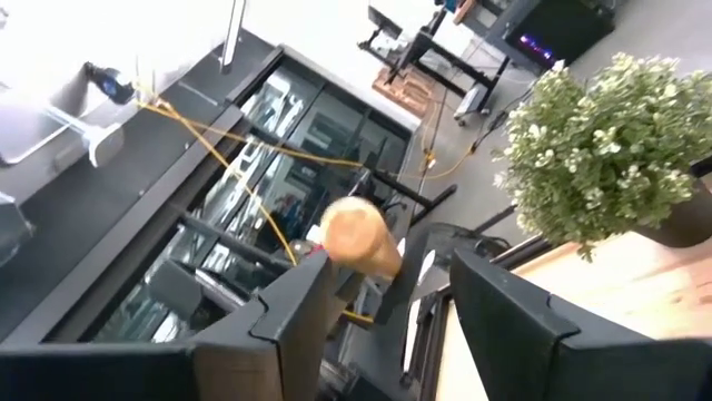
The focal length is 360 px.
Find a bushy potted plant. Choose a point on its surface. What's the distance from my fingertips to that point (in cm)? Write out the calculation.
Where the fingertips would meet: at (397, 262), depth ≈ 10.9 cm
Bushy potted plant: at (612, 134), depth ≈ 27.4 cm
Ahead = object depth − fingertip depth = 27.4 − 10.9 = 16.5 cm
Right of the fingertips ≈ 18.1 cm
Down from the fingertips ≈ -7.0 cm
Total distance = √(ahead² + right² + down²) = √(16.5² + 18.1² + (-7.0)²) = 25.5 cm
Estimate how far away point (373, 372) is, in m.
0.149
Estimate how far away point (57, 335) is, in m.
2.607
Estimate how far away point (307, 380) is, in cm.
7.7
